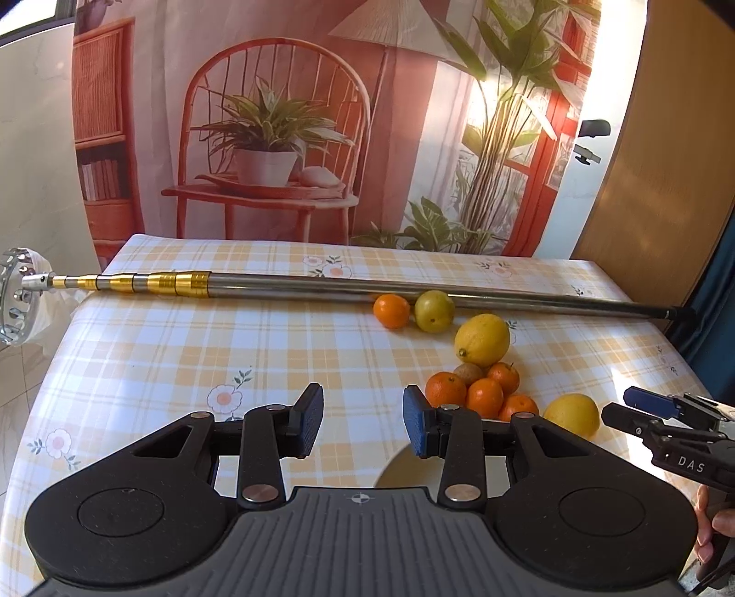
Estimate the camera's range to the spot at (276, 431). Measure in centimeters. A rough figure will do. 10 cm
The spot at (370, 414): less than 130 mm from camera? No
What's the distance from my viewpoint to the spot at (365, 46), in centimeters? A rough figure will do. 53 cm
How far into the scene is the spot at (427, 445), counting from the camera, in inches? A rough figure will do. 4 in
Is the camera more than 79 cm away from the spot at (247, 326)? No
